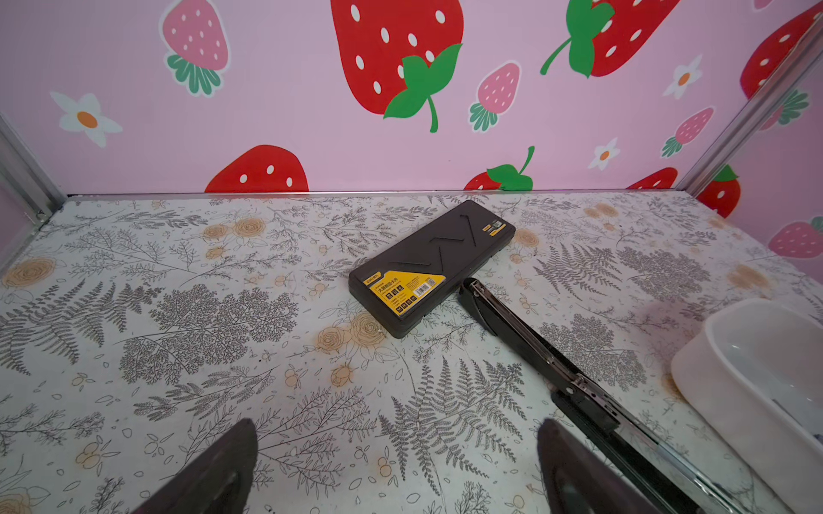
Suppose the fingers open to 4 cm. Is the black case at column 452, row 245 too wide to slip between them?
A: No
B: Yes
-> B
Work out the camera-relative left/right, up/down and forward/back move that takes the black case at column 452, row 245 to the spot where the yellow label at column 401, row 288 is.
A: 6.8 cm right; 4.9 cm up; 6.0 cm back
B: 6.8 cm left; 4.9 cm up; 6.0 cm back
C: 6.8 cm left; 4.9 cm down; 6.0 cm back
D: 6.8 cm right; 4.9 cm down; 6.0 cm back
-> C
